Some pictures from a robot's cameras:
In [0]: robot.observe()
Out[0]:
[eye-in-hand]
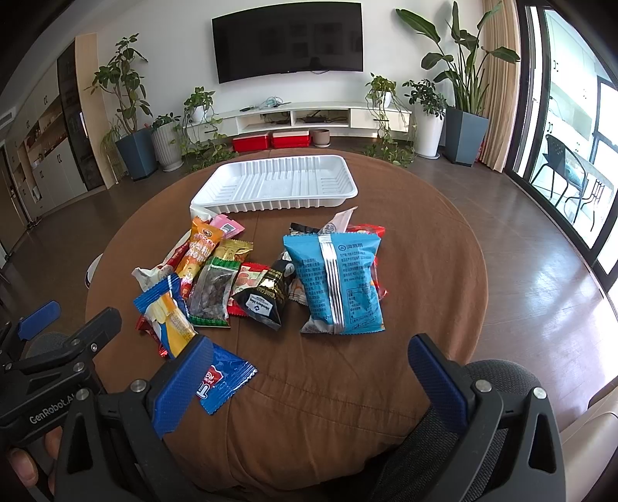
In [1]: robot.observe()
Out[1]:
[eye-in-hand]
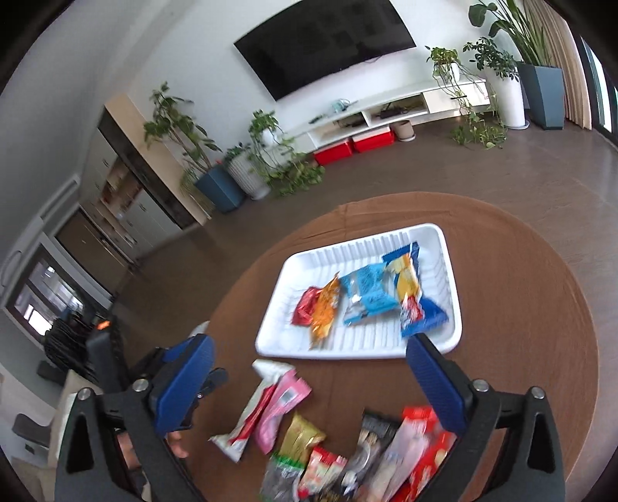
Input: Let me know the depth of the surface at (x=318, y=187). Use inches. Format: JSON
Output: {"estimate_in": 66.6}
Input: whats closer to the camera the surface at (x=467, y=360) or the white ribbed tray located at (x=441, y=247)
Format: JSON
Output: {"estimate": "surface at (x=467, y=360)"}
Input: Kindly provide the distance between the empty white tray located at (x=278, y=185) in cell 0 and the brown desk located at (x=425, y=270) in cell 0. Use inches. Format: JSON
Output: {"estimate_in": 11.7}
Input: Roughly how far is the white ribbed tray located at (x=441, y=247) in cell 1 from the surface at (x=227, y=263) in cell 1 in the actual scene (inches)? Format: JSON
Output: {"estimate_in": 63.2}
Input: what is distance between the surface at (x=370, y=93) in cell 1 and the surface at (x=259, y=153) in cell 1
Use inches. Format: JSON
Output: {"estimate_in": 42.2}
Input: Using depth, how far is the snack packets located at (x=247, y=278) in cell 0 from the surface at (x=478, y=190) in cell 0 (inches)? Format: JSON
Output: {"estimate_in": 74.0}
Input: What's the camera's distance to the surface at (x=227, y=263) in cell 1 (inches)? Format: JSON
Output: {"estimate_in": 65.7}
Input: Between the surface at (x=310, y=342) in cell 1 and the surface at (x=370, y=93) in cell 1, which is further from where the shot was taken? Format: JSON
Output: {"estimate": "surface at (x=370, y=93) in cell 1"}
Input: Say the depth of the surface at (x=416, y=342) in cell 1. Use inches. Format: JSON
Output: {"estimate_in": 3.7}
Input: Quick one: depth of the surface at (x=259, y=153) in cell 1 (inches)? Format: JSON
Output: {"estimate_in": 72.1}
